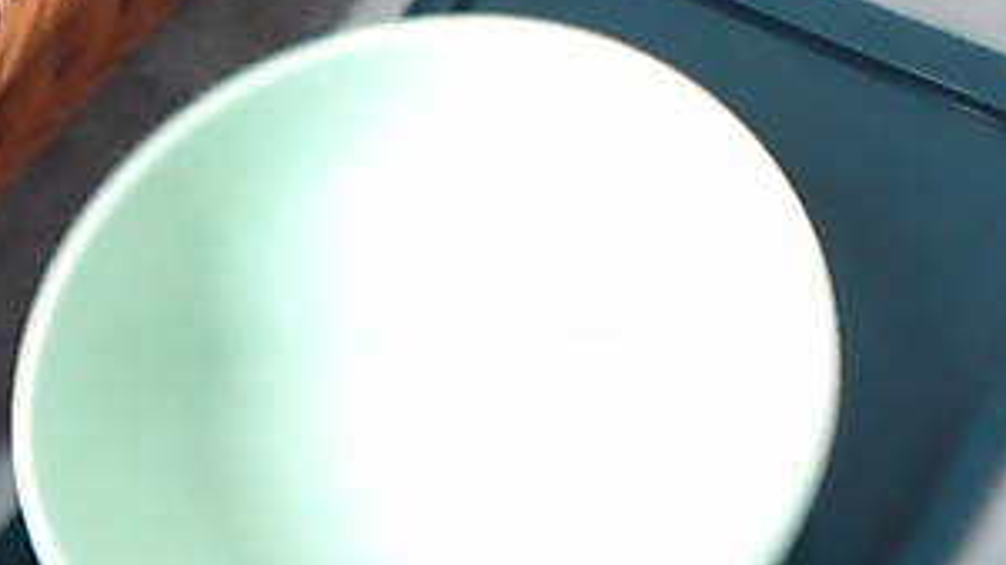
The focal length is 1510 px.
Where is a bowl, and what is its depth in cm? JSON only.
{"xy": [429, 366], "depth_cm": 29.6}
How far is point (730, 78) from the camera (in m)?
0.326
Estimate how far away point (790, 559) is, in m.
0.281
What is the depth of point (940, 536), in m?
0.276
